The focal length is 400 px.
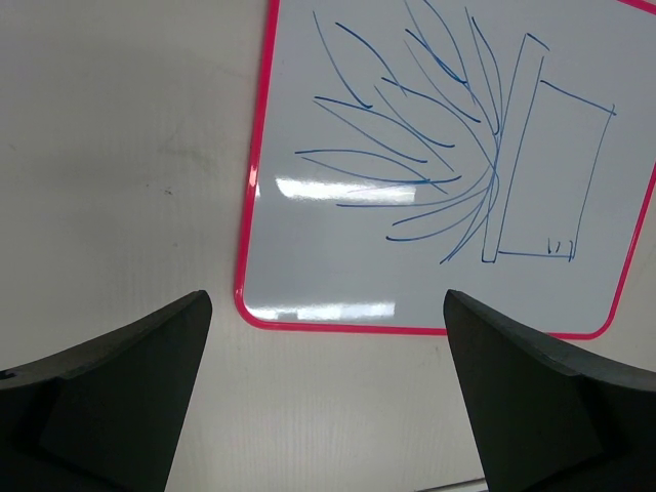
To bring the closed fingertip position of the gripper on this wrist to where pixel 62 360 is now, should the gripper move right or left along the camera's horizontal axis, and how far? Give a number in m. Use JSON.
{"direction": "left", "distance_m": 0.055}

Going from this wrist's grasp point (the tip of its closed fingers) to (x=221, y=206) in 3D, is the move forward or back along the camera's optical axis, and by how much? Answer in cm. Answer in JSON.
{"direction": "forward", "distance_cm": 10.7}

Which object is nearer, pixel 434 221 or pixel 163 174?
pixel 163 174

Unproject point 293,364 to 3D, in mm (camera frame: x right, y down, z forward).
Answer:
(-27, 82, 296)

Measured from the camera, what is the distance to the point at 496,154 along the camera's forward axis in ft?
0.988

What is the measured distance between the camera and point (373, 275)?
29.6cm

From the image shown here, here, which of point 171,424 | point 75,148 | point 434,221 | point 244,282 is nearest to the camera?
point 171,424

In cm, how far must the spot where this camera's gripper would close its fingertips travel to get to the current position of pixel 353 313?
15.3

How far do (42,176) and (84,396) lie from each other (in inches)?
8.03

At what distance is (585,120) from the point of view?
1.038 feet

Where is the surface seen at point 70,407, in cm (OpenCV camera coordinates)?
(-4.6, 2.8, 7.1)

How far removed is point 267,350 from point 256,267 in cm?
6.2

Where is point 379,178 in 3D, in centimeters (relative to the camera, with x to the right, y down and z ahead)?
(3.4, -5.1, 28.0)

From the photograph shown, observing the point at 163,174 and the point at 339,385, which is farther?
the point at 339,385

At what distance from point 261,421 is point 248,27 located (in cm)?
26.8

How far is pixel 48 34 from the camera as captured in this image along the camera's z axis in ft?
0.696

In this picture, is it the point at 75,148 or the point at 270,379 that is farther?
the point at 270,379

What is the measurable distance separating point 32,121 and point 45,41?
0.043 meters

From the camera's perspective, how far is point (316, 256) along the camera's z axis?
0.922 ft

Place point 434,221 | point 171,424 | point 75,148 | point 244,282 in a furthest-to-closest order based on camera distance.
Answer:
point 434,221 > point 244,282 > point 75,148 > point 171,424

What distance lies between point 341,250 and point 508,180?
0.469ft

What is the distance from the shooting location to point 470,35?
0.901ft

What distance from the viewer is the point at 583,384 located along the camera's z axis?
6.9cm

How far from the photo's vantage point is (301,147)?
0.261 m

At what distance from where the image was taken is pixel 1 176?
221mm

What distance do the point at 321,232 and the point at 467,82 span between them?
0.485 feet

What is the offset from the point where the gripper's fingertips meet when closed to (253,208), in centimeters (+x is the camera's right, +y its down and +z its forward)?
(-4.8, -4.6, 11.2)
